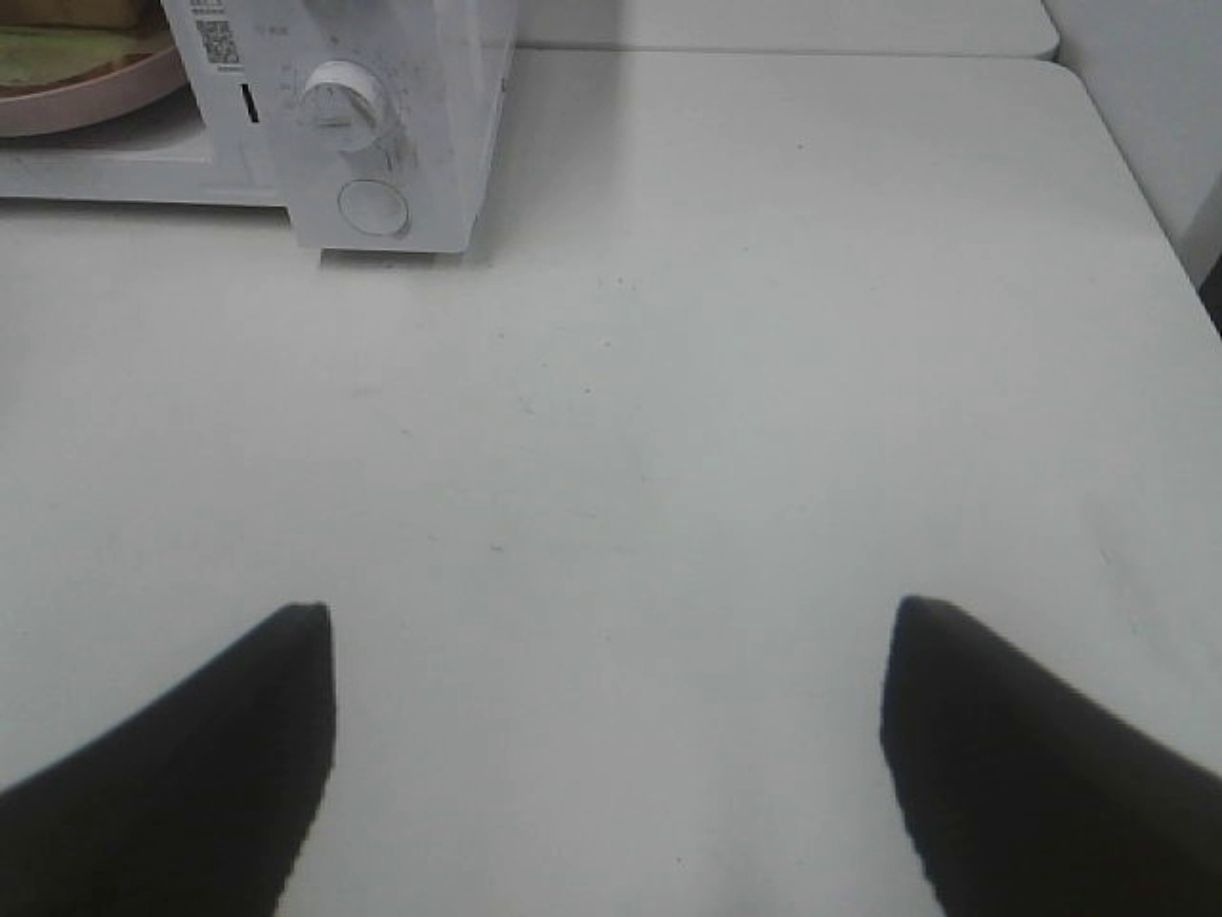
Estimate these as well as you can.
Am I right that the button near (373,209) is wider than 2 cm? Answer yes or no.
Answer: yes
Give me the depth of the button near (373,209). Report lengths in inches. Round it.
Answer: 20 in
